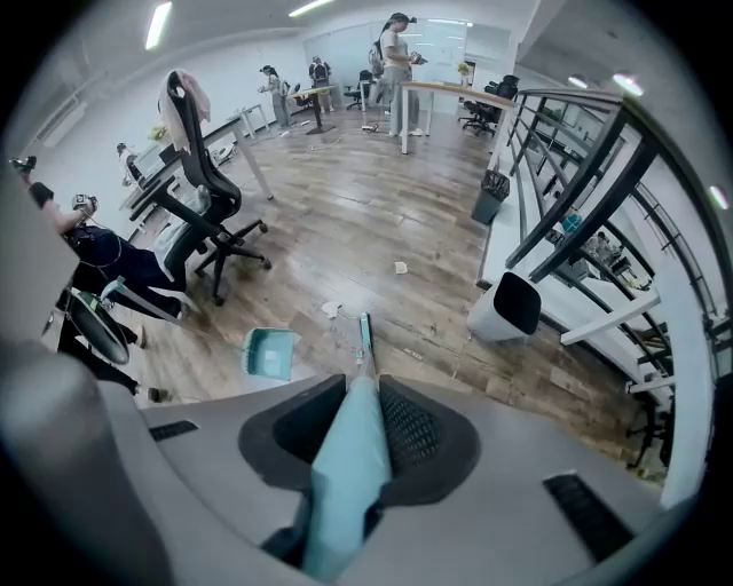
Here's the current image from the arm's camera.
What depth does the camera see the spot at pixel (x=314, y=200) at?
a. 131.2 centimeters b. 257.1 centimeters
a
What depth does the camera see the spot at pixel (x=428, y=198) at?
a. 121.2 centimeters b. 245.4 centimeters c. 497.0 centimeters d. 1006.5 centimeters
a
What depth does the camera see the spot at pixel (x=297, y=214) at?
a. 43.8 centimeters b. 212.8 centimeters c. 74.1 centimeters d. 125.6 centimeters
d
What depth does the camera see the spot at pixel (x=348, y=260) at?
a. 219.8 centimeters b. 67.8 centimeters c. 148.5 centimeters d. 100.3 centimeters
d
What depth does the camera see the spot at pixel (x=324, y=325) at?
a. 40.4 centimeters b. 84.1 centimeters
b
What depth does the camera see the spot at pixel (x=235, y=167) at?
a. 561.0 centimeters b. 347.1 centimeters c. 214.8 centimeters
c
